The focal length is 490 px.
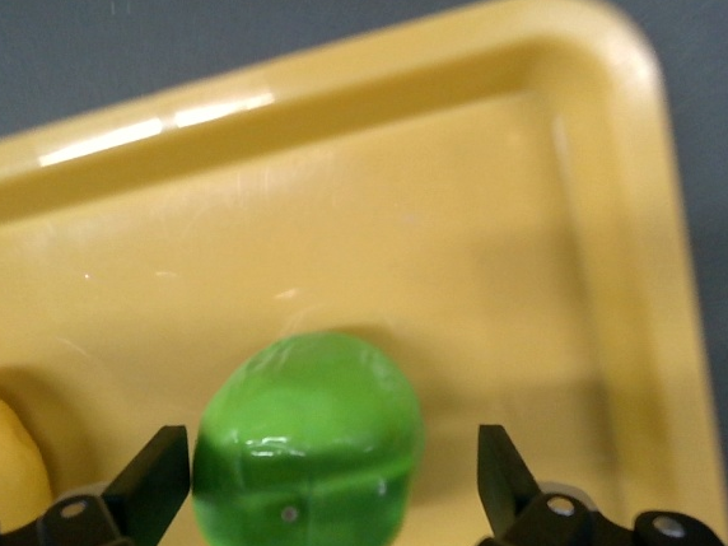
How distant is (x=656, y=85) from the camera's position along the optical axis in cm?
14.9

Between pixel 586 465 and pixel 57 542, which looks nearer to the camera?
pixel 57 542

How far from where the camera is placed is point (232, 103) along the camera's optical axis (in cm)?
16.4

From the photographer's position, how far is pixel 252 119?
16.9 centimetres

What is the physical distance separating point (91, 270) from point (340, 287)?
10.2cm

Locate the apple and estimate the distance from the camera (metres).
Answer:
[308,452], 0.131 metres

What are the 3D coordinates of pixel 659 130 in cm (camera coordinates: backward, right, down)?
(-15.1, 9.1, -4.4)

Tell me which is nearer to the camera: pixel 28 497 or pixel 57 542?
pixel 57 542

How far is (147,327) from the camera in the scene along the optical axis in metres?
0.198

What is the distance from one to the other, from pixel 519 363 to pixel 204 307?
12.5 cm

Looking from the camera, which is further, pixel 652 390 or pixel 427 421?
pixel 427 421

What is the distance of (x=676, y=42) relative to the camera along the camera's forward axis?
0.563 ft

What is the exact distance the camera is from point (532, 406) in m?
0.190

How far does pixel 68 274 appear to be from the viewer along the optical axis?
7.79 inches

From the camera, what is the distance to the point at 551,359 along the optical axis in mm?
187

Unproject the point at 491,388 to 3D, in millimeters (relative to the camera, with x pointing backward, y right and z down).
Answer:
(-191, 49, 45)

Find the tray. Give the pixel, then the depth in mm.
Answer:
[327, 102], 166 mm

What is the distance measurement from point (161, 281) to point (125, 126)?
0.201ft

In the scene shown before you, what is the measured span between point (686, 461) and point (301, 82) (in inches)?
7.11
